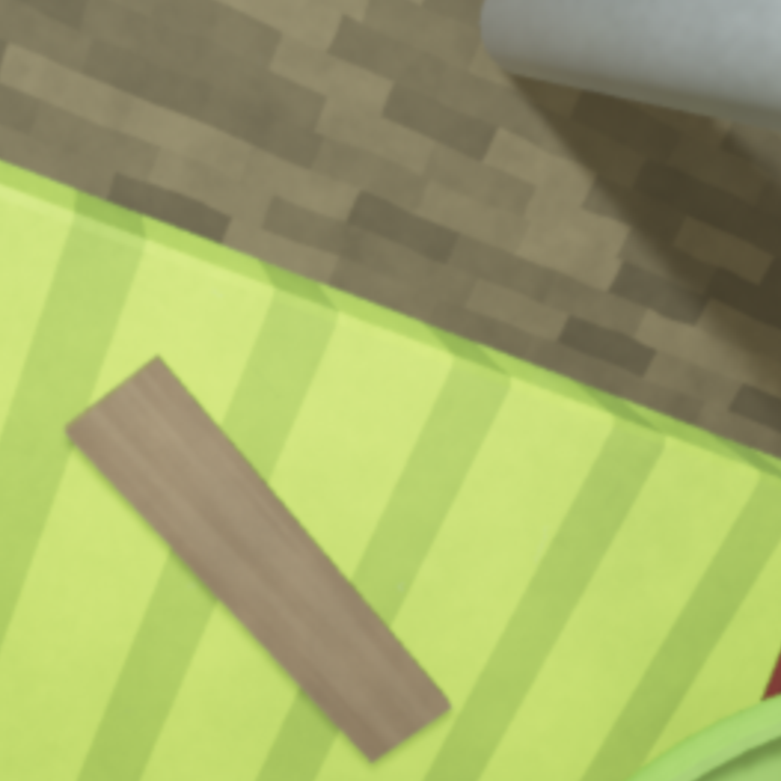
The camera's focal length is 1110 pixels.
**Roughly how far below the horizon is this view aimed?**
66 deg

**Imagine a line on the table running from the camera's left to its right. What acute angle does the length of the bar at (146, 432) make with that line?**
56 deg

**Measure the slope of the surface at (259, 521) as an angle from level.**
0 deg

